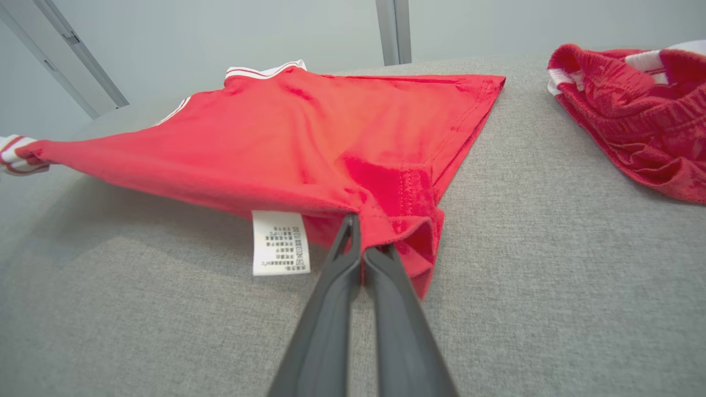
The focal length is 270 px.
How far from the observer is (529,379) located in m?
0.113

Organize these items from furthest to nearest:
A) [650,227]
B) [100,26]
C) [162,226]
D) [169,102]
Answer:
[100,26], [169,102], [162,226], [650,227]

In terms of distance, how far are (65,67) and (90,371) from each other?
41.78 inches

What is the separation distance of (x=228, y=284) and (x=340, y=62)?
0.643m

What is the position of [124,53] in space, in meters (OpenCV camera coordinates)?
(-0.693, -0.438, 0.791)

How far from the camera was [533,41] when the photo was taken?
0.566m

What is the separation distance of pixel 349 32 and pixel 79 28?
831 millimetres

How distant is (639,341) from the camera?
0.363 feet

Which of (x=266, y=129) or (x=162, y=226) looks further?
(x=266, y=129)

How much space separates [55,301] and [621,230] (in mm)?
390

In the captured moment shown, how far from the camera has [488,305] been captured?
13.3 cm

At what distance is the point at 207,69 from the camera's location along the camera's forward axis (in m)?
0.773

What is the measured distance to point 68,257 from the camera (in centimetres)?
22.7

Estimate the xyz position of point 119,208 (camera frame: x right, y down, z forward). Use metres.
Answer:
(-0.221, 0.011, 0.250)

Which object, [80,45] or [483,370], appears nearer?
[483,370]

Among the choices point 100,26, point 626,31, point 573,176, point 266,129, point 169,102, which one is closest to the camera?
point 573,176

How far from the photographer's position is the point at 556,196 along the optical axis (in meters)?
0.163

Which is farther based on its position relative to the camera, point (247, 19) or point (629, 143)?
point (247, 19)

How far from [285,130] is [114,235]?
176 millimetres

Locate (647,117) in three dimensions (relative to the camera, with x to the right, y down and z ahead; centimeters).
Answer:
(16.3, -4.4, 14.1)

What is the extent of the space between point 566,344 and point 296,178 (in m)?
0.184

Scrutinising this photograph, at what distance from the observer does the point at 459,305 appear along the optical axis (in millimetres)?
136

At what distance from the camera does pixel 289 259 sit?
0.130 m
